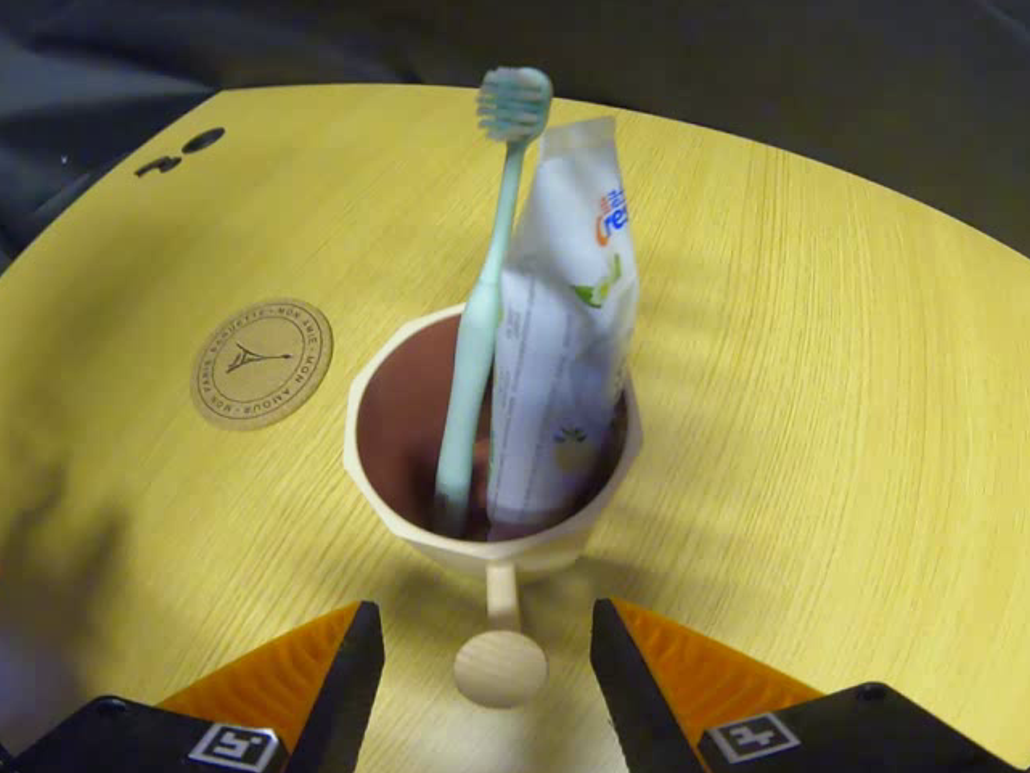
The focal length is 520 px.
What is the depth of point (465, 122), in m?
0.383
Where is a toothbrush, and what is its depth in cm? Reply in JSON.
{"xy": [518, 87], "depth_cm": 10.5}
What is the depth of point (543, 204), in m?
0.092
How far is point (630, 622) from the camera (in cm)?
12.2
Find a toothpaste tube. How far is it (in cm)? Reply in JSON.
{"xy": [569, 272], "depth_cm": 9.9}
